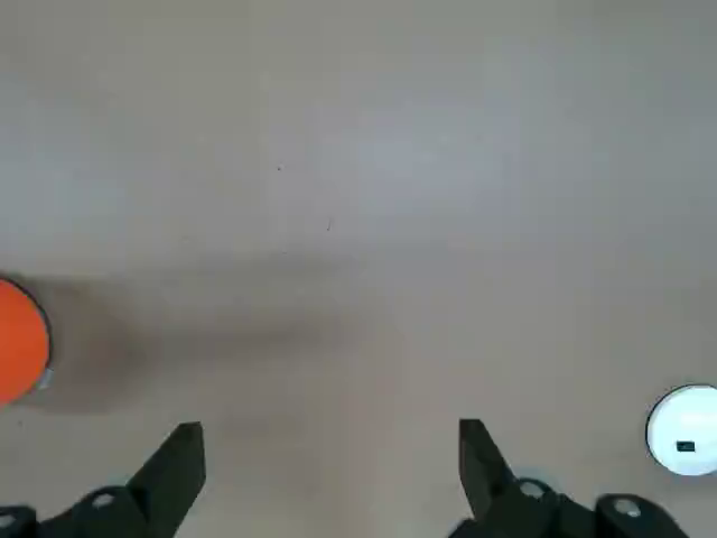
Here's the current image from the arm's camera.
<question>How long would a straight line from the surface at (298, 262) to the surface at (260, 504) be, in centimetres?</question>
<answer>35.9 centimeters</answer>
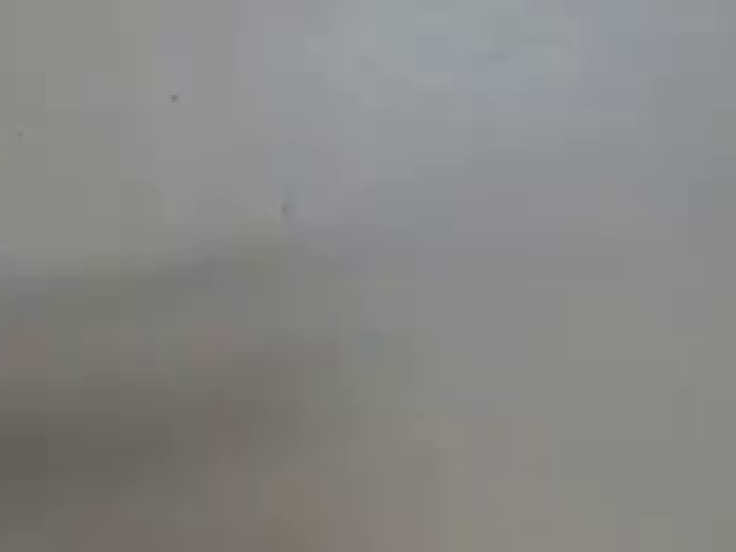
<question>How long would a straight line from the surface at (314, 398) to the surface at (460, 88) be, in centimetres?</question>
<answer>22.1 centimeters</answer>
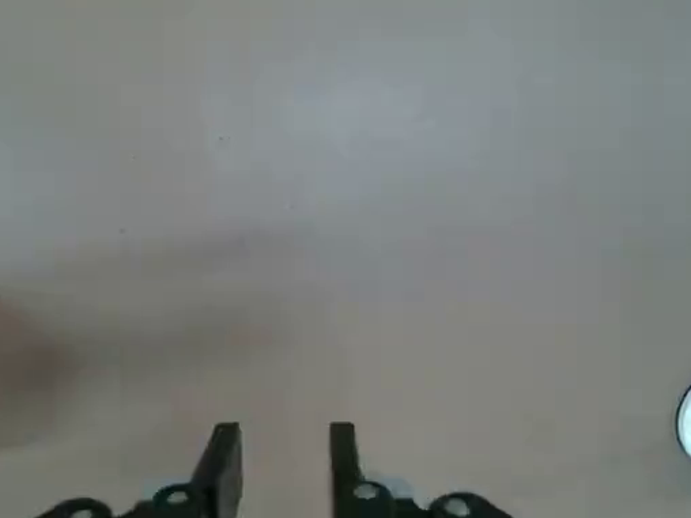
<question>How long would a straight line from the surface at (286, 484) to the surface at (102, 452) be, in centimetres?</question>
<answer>21.6 centimeters</answer>
